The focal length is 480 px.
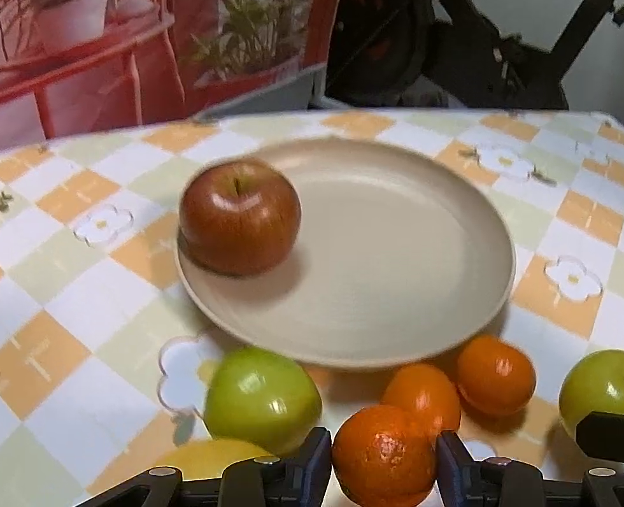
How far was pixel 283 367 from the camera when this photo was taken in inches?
7.28

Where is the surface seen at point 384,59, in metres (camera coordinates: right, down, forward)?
(0.187, -0.558, 1.269)

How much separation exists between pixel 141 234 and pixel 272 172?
0.109 meters

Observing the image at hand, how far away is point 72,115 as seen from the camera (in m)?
0.768

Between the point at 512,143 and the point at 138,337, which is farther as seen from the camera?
the point at 512,143

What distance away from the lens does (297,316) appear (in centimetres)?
25.1

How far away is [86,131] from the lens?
2.658 ft

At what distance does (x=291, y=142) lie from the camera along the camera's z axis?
0.335 meters

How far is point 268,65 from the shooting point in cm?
111.5

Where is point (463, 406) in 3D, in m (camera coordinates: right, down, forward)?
(0.073, 0.074, 0.215)

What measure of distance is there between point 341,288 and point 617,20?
1.024m

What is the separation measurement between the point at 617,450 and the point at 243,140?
351 mm

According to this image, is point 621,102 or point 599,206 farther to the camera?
point 621,102

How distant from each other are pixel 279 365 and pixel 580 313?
196mm

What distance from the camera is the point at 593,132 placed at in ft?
1.535

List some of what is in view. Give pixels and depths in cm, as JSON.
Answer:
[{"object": "mandarin", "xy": [386, 458], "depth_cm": 13.5}, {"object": "red apple", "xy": [241, 225], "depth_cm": 23.5}, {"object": "plate", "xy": [423, 254], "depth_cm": 28.8}]

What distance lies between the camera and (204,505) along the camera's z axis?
3.50 inches

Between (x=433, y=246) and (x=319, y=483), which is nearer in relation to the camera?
(x=319, y=483)
